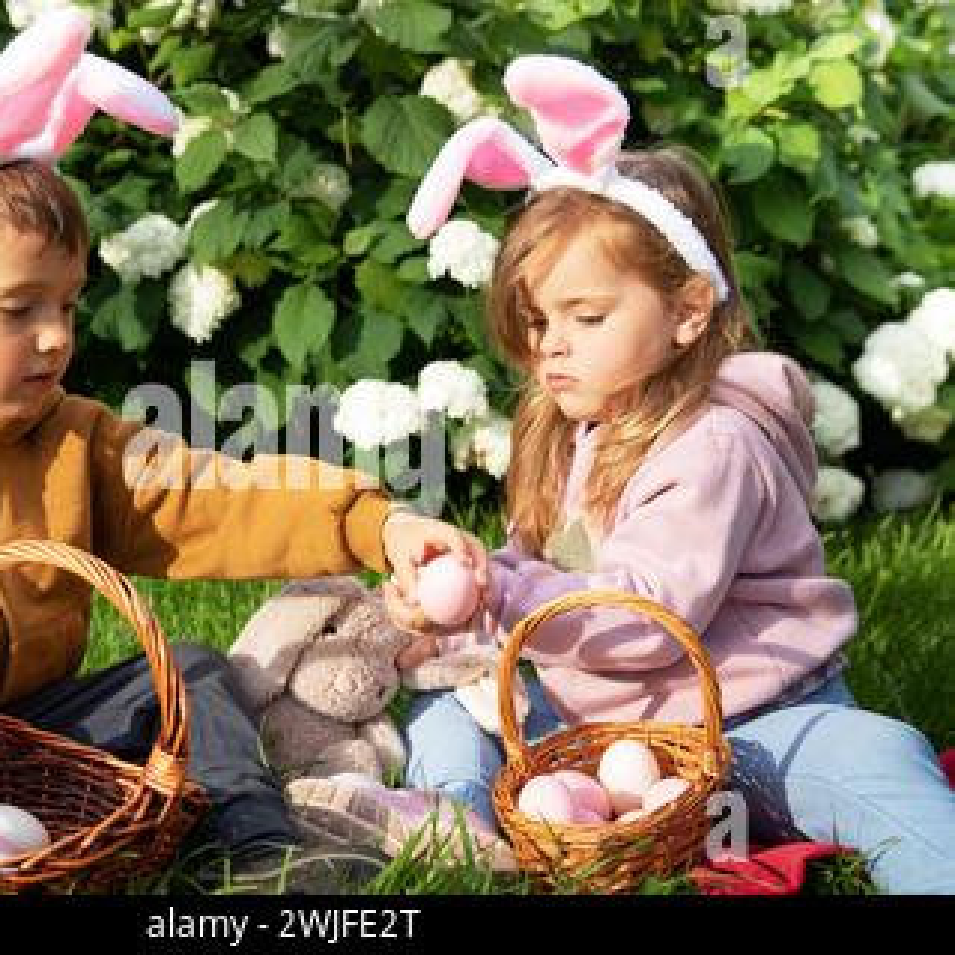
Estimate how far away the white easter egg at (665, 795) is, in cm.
309.8
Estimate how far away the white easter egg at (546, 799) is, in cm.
304.9
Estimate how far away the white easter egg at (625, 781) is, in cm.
316.8
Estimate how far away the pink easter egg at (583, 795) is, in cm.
314.3
